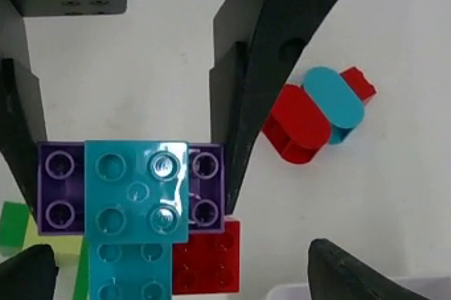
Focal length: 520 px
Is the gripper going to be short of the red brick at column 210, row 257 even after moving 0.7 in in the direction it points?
Yes

